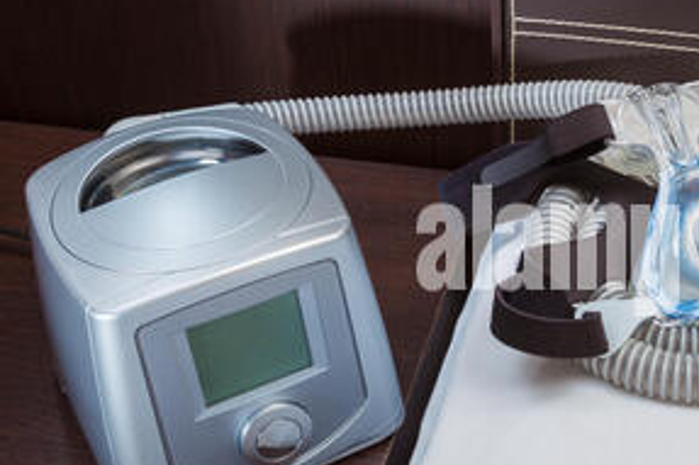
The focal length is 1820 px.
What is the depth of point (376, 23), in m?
1.22
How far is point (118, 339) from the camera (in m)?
0.93
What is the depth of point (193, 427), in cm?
96.8
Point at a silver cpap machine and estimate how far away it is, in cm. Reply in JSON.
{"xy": [208, 310], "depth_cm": 94.5}
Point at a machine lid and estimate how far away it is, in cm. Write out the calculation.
Pixel: (181, 191)
Endpoints: (54, 220), (310, 161)
Size in pixels = sqrt((310 - 54)^2 + (220 - 161)^2) = 263 px
Real size ≈ 14.2 cm
Distance from the camera = focal length * real size / size in pixels = 1820 * 14.2 / 263 = 98.3 cm
